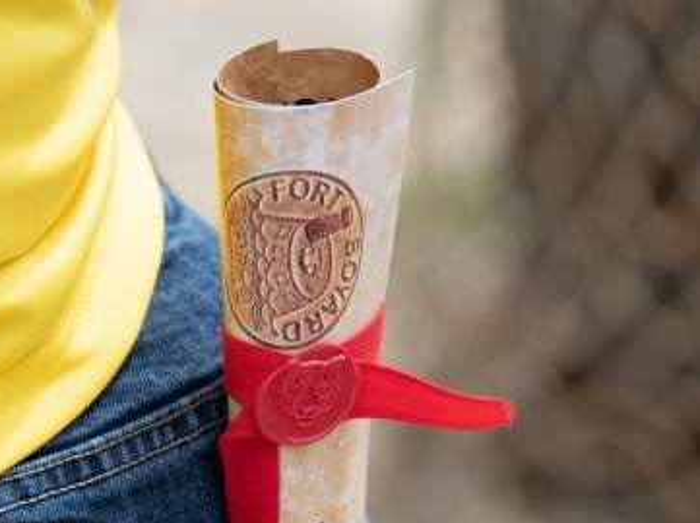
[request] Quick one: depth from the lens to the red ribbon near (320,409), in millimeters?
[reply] The red ribbon near (320,409) is at a depth of 807 mm.
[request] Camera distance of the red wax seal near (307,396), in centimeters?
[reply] The distance between the lens and the red wax seal near (307,396) is 80.2 cm.
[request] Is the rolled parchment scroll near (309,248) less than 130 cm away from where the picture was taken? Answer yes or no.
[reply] Yes
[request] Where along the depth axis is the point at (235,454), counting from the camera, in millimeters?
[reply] The distance between the lens and the point at (235,454) is 814 mm.
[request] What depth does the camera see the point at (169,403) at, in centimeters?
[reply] The point at (169,403) lies at roughly 81.4 cm from the camera.
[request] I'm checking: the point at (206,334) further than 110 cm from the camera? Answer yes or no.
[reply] No
